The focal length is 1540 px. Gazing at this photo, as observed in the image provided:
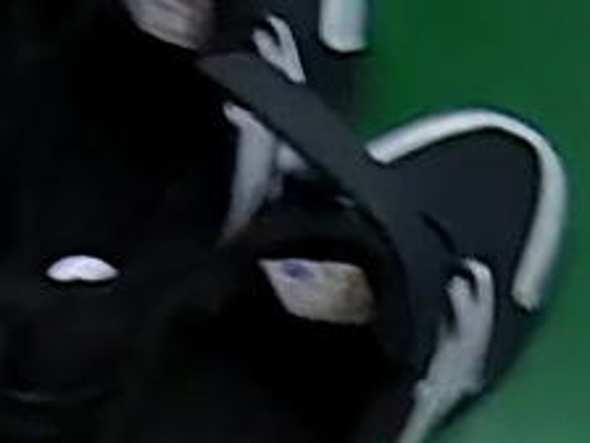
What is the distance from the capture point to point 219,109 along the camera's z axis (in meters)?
0.47

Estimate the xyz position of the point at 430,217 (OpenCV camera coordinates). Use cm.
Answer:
(4.1, -0.1, 46.8)

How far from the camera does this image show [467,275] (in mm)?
453

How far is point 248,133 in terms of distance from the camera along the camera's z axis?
0.47 meters

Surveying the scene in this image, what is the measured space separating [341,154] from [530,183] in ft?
0.32

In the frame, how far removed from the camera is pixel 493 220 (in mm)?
480

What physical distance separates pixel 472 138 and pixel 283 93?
10.3 cm

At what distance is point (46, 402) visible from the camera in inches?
18.00

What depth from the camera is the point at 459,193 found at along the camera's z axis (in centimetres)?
48.5

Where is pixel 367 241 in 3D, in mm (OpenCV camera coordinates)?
(19, 5, 393)

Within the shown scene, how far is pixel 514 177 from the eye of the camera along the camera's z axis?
490 millimetres

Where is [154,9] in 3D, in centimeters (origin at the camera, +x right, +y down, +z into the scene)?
(-4.1, -6.2, 44.8)

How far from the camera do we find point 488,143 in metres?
0.49

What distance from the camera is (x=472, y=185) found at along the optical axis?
19.25 inches
